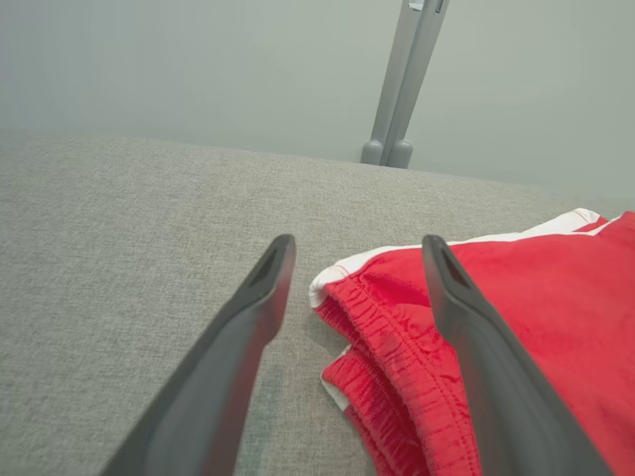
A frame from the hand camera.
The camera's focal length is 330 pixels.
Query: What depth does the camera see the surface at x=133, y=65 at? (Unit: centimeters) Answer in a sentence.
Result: In this image, the depth of the surface at x=133, y=65 is roughly 52.9 centimeters.
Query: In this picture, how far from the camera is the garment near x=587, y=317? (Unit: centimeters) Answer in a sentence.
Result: In camera coordinates, the garment near x=587, y=317 has a depth of 18.2 centimeters.
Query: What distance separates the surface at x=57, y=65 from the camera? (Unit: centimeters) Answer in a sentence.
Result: From where the picture was taken, the surface at x=57, y=65 is about 53.0 centimeters away.
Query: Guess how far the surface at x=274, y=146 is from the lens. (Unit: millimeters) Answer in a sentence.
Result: Measured from the camera, the surface at x=274, y=146 is 626 millimeters away.
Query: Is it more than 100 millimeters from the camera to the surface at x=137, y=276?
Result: Yes.
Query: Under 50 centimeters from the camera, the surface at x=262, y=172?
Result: Yes.
